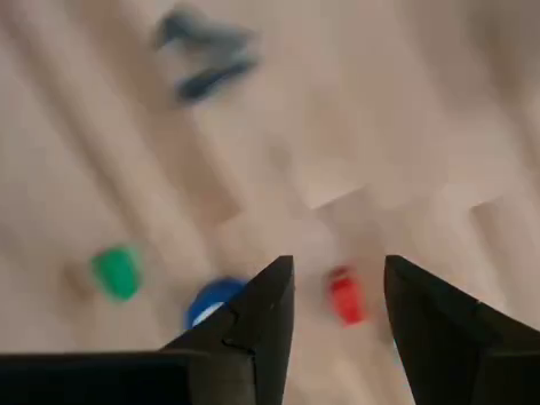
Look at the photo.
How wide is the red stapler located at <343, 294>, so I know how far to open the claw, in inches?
0.9 inches.
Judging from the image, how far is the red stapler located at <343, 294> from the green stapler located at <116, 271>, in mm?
165 millimetres.
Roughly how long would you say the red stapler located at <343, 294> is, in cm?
4.1 centimetres.
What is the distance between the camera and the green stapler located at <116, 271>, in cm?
26.6 centimetres.
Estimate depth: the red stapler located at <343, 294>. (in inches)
9.9 inches.
